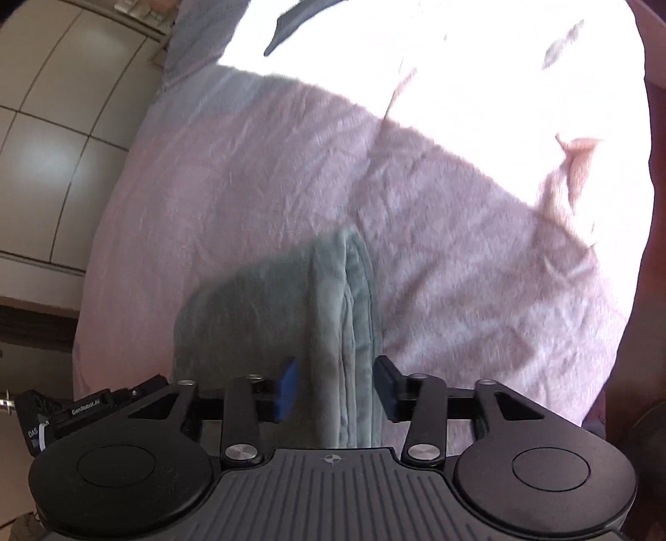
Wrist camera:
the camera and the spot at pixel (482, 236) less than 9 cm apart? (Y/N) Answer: N
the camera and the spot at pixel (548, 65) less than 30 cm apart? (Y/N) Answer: Y
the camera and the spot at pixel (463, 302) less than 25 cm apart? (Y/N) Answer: Y
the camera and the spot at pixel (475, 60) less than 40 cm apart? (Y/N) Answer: Y
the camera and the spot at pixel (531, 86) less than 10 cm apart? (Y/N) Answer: N
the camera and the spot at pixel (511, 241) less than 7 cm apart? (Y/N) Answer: N
